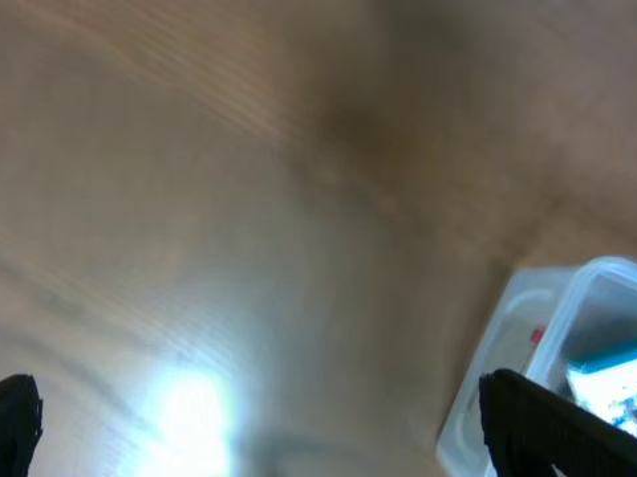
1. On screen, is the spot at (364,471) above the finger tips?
No.
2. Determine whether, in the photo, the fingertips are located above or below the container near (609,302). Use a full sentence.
The fingertips appear below the container near (609,302) in the photo.
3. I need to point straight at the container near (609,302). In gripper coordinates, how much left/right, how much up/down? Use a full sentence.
In the gripper frame, pointing the fingers straight at the container near (609,302) calls for a shift of 0.266 m to the right and 0.122 m down.
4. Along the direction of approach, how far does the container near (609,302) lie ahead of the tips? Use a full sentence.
Along the gripper's pointing direction, the container near (609,302) lies ahead of the fingertips by 0.212 m.
